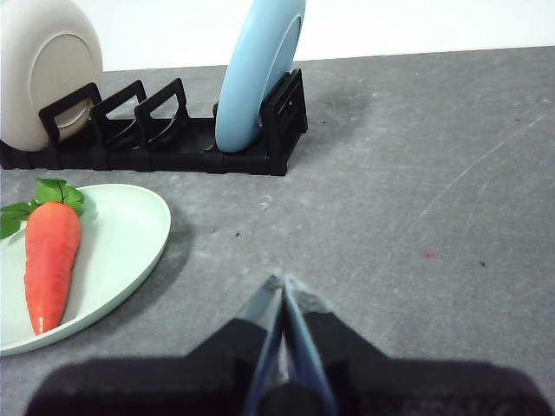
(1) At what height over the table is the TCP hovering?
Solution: I'd estimate 11.7 centimeters.
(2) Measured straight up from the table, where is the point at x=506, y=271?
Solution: It's 0.0 centimeters up.
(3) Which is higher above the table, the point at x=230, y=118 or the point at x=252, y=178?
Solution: The point at x=230, y=118 is higher.
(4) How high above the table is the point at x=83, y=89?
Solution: Its height is 7.5 centimeters.
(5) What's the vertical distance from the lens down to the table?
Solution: It's 21.6 centimeters up.
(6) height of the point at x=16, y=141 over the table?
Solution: Its height is 5.0 centimeters.
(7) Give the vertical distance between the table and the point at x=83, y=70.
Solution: Its height is 9.7 centimeters.
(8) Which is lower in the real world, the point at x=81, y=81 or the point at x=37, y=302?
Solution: It's the point at x=37, y=302.
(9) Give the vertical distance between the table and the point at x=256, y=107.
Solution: It's 7.9 centimeters up.
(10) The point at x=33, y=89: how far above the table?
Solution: Its height is 10.4 centimeters.
